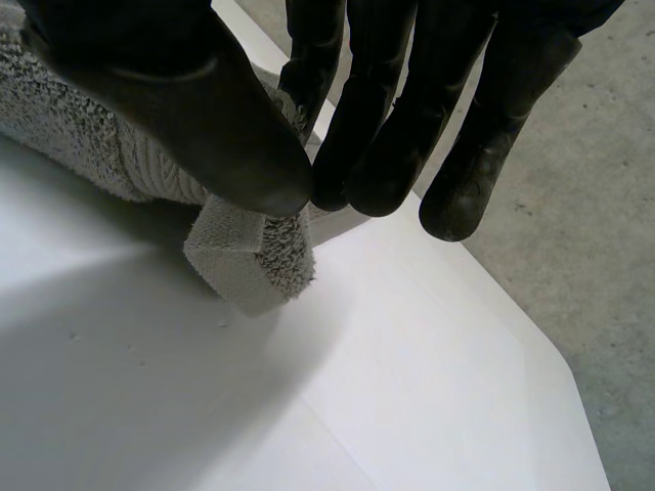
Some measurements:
How far is pixel (x=637, y=271) from where the picture was taken, in inches?
23.1 inches
How far is pixel (x=40, y=368) from where the picture was taken, in inches?
4.8 inches
How far is pixel (x=143, y=221) from where the picture was taken, in inches?
7.7 inches
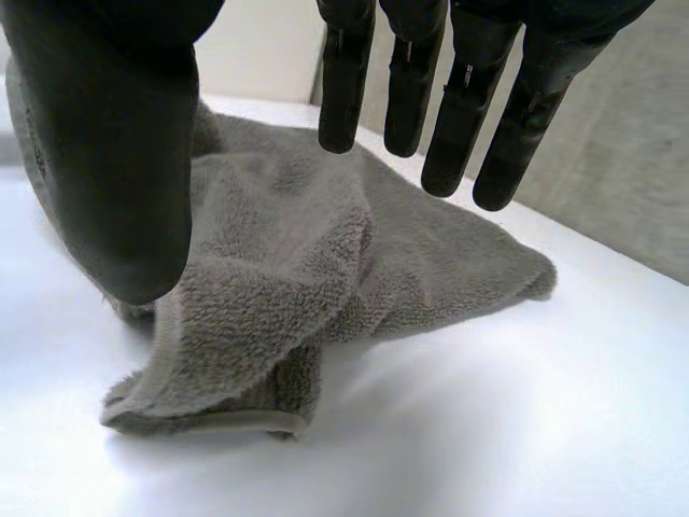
How far is pixel (x=207, y=425) from where the picture was taken, in inches?
6.8 inches
How far is pixel (x=375, y=409) from where the picture was taken, in inches?
8.6 inches
How far is pixel (x=609, y=221) from where the picture was taken, in inches?
23.5 inches
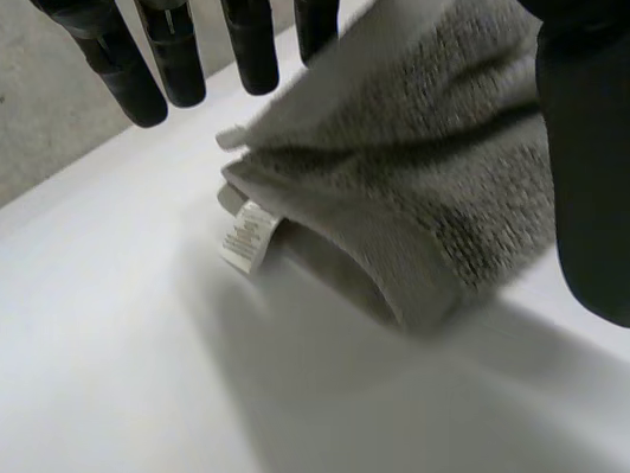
How far is pixel (x=153, y=298) from where the picture was taken, in inches?
9.5 inches
How far is pixel (x=103, y=167) from where the picture was taken, in inches?
19.7 inches
How far is pixel (x=240, y=275) from where the picture was taken, in inches?
8.8 inches
